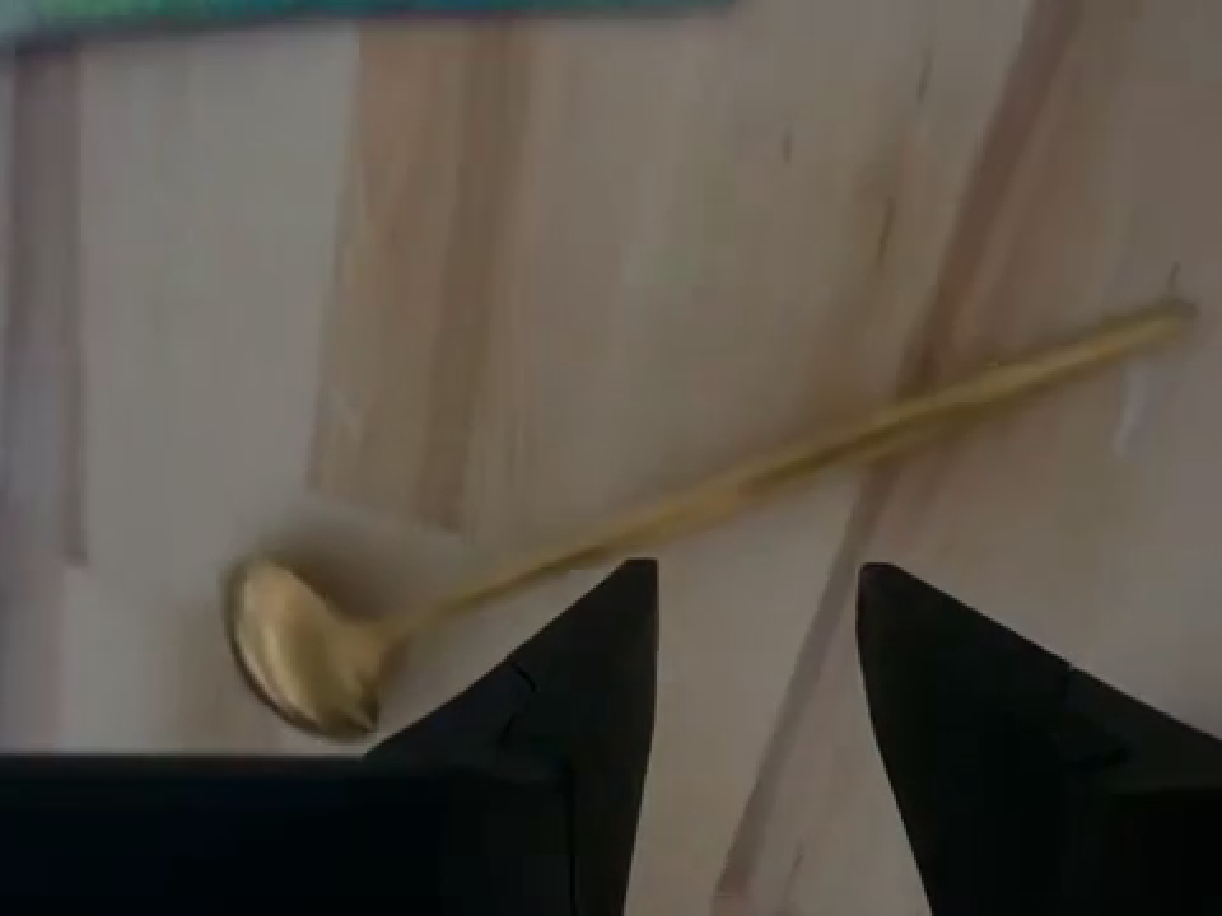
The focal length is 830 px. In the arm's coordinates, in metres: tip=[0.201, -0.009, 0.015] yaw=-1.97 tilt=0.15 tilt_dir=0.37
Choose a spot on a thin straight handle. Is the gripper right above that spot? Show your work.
Thin straight handle: pixel (670, 533)
Spot straight below the gripper: (777, 549)
Error right in the picture ≈ -0.017 m
Error up in the picture ≈ 0.002 m
Picture right, in the arm's axes = (cos(yaw), sin(yaw)) = (cos(-1.97), sin(-1.97)) = (-0.389, -0.921)
Picture up, in the arm's axes = (-sin(yaw), cos(yaw)) = (0.921, -0.389)
Move = error right × picture right + error up × picture up = -0.017 × (-0.389, -0.921) + 0.002 × (0.921, -0.389) = (0.008, 0.015) m
Target = tip + move = (0.201, -0.009) + (0.008, 0.015) = (0.209, 0.006) m
Distance to move = √(0.008² + 0.015²) = 0.017 m
Lined up (within 0.02 m)? 0.017 < 0.02, so yes
